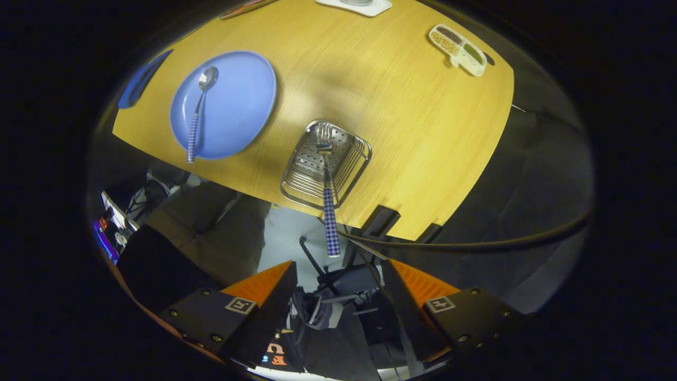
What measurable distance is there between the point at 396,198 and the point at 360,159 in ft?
0.41

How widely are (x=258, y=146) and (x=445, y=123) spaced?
346 millimetres

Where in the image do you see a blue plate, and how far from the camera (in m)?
(233, 106), 0.200 m

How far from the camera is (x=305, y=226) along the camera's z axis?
1082 mm

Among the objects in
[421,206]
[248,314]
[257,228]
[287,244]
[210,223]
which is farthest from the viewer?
[287,244]

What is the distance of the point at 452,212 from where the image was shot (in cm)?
39.5

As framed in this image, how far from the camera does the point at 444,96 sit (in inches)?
9.08

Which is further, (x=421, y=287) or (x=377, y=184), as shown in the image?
(x=377, y=184)

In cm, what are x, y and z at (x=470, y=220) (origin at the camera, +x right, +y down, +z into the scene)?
(44.4, 9.1, 47.4)

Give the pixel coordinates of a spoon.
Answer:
[198,108]

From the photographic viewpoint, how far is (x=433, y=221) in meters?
0.40

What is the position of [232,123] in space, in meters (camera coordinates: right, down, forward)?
(-0.179, -0.138, 0.217)

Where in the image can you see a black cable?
[482,247]

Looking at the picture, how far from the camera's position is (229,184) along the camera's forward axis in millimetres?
284

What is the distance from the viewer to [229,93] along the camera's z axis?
18.4cm

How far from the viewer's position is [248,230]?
48.5cm

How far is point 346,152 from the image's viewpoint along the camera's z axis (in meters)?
0.28

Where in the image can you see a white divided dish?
(459, 48)

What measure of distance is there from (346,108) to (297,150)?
0.11 m

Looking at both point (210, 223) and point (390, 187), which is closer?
point (390, 187)

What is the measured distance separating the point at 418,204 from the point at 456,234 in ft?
0.98

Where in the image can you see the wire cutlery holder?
(308, 156)

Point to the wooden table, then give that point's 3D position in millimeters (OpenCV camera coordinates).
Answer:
(412, 122), at (124, -151, 262)
